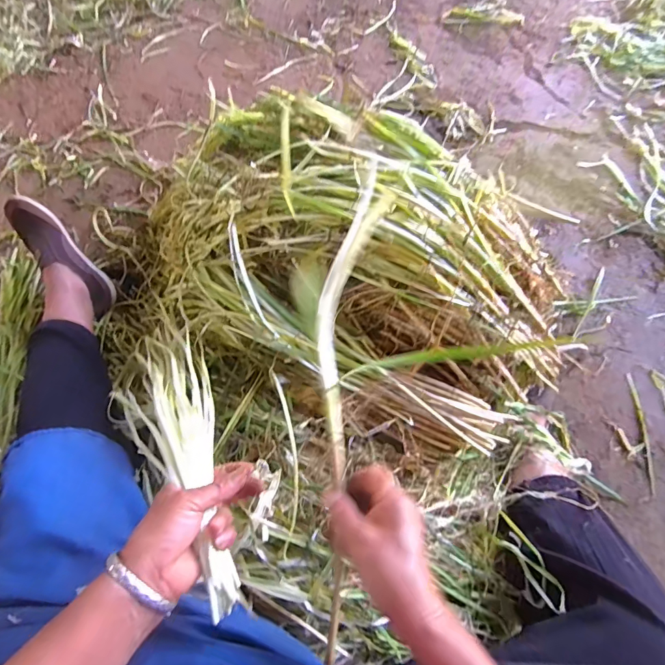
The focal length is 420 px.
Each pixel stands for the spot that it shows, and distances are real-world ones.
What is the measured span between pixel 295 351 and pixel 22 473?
34.5 centimetres

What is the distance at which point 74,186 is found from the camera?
933 millimetres

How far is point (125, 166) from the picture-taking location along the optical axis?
0.975 meters

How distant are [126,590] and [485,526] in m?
0.440

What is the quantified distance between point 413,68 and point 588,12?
63.0 centimetres

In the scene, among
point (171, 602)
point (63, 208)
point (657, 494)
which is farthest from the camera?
point (63, 208)

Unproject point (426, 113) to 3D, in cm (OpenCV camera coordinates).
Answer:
(23.0, -55.2, 110.7)

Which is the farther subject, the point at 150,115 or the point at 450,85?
the point at 450,85

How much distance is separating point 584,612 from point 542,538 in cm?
8.8

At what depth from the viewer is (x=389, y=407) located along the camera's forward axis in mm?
581

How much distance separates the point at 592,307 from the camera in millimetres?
893

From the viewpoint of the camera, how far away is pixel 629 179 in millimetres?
1065

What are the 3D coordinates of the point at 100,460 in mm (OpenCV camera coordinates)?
(-291, 160, 503)

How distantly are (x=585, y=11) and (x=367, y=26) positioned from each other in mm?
676

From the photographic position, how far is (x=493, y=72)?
1.224 metres

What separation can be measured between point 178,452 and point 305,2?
143.6 cm

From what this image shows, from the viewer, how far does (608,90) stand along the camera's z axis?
1.198 metres

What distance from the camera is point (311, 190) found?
61.0cm

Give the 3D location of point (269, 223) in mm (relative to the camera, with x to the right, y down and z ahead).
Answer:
(-94, -155, 603)

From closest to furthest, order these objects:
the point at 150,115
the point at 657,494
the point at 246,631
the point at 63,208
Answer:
the point at 246,631, the point at 657,494, the point at 63,208, the point at 150,115

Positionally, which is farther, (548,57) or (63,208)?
(548,57)

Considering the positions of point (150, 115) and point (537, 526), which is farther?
point (150, 115)

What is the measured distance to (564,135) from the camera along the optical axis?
3.642 feet
